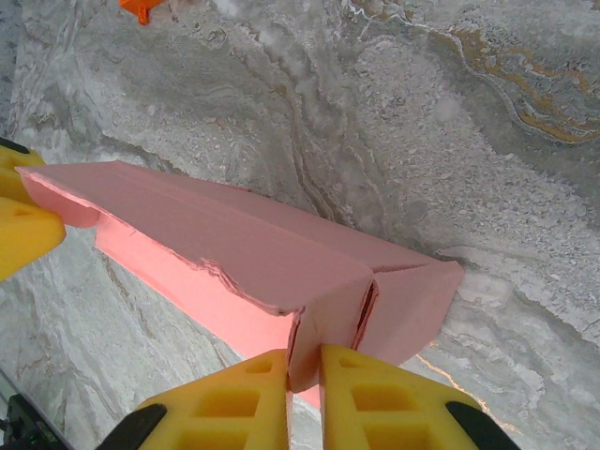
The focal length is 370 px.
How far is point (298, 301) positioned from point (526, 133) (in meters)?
0.152

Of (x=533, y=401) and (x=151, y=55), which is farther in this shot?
(x=151, y=55)

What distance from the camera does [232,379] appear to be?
0.074 m

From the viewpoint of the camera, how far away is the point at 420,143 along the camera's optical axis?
7.74 inches

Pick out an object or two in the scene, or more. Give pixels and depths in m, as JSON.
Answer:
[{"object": "box", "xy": [233, 243], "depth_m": 0.102}]

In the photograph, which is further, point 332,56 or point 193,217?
point 332,56

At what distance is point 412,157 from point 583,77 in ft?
0.262

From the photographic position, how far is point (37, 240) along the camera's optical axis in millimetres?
156

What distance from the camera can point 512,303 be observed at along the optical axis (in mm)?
170

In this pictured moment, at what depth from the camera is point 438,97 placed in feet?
0.631

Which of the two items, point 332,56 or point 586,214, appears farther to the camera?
point 332,56

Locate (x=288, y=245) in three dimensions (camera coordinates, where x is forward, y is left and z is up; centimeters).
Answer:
(10.6, 0.4, -0.6)

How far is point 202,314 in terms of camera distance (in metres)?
0.127

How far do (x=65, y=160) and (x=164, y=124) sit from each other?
0.190 m

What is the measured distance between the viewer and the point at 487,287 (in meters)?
0.176

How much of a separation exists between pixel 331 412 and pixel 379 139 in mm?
173

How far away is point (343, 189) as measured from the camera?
22.2cm

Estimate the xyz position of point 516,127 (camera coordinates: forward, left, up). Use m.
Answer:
(0.172, -0.102, 0.047)
